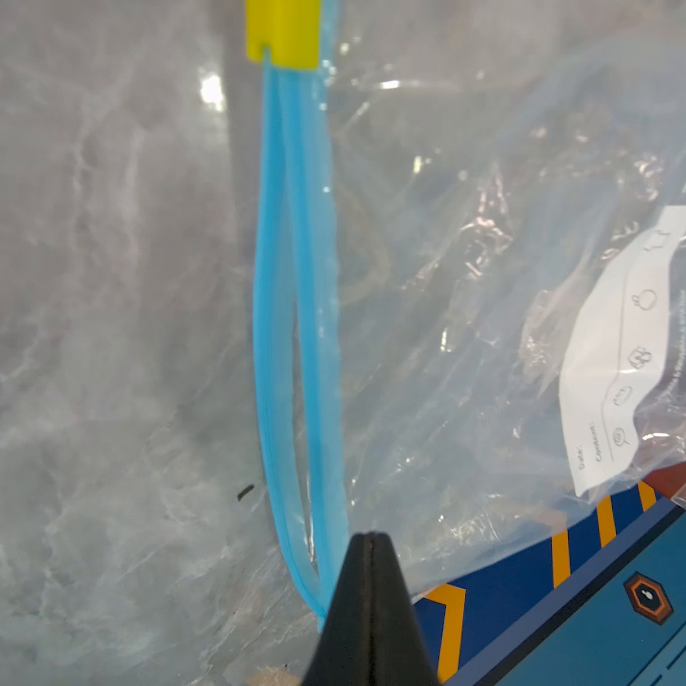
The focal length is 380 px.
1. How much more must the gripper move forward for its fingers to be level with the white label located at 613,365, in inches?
The along-axis distance from the fingertips to the white label located at 613,365 works out to 3.3 inches.
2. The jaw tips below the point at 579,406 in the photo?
Yes.
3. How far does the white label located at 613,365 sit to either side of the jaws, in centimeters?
Taken left-right from the claw, the white label located at 613,365 is located 10.6 centimeters right.
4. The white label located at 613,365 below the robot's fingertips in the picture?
No.
